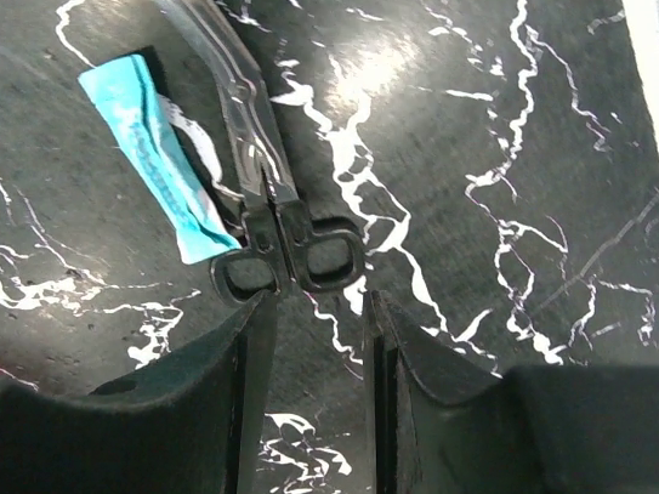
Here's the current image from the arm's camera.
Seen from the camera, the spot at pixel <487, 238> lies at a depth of 20.7 centimeters.
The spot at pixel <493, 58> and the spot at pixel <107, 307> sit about 17.6 centimeters from each other.
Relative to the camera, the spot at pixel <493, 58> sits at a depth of 16.2 centimeters.
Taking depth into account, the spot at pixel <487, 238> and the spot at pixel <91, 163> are 15.8 centimeters apart.
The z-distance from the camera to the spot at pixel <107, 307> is 19.7 centimeters.
